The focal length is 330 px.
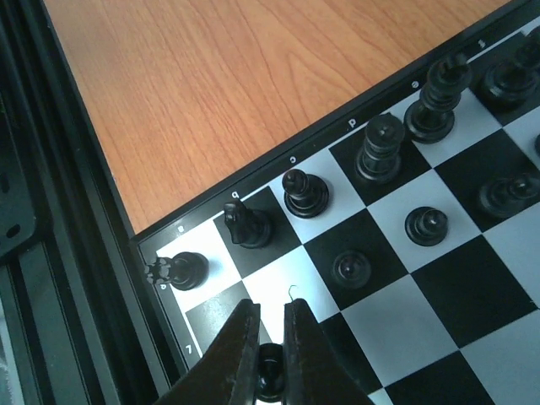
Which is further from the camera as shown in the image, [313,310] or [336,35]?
[336,35]

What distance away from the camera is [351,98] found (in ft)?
0.555

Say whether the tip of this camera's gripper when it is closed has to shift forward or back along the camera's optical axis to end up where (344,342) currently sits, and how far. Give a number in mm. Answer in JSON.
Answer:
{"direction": "forward", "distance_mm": 36}

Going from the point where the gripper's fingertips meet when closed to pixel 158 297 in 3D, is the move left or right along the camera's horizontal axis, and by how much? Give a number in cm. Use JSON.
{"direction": "left", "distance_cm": 5.4}

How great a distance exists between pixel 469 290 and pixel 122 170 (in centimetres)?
18.5

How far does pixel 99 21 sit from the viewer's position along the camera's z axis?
8.84 inches

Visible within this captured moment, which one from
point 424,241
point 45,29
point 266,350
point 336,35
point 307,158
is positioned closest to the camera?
point 266,350

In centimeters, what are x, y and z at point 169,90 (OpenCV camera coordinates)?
(-6.1, -6.7, 19.9)

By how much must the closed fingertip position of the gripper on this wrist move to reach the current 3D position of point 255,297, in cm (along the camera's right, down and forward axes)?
(-0.8, 0.8, 4.9)

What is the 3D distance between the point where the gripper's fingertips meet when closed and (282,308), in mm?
47

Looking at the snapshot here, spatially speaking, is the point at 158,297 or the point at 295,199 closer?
the point at 295,199

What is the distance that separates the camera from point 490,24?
142 mm

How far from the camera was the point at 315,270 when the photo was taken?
0.140 meters

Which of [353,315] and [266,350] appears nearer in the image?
[266,350]

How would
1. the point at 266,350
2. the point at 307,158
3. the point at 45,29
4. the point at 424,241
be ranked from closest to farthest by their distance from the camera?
the point at 266,350
the point at 424,241
the point at 307,158
the point at 45,29

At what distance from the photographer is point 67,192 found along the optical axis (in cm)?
21.6

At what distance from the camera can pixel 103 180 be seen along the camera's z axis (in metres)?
0.224

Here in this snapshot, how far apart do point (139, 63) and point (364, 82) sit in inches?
5.49

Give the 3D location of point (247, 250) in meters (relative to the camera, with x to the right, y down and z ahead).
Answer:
(-0.010, 0.022, 0.149)

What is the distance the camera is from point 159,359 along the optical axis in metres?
0.182

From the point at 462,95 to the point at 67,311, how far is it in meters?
0.233

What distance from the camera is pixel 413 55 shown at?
0.543 feet

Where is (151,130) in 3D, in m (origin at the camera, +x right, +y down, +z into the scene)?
(-0.071, -0.042, 0.196)

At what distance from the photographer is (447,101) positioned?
112mm

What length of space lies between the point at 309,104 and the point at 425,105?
69 mm

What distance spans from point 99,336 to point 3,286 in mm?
79

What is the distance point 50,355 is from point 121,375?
0.153 feet
